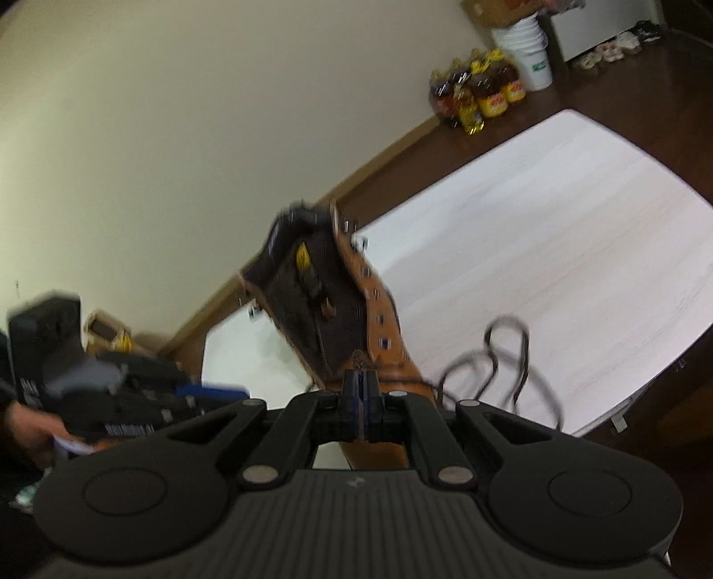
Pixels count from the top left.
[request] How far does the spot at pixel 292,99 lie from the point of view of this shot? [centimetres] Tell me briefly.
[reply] Relative to the camera, the spot at pixel 292,99 sits at a depth of 145.9 centimetres.
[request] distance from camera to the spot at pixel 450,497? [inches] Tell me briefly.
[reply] The camera sees the spot at pixel 450,497 at a depth of 2.1 inches.
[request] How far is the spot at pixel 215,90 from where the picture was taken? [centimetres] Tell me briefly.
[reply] The distance from the camera to the spot at pixel 215,90 is 128.6 centimetres.
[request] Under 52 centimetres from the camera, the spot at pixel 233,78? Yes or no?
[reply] No
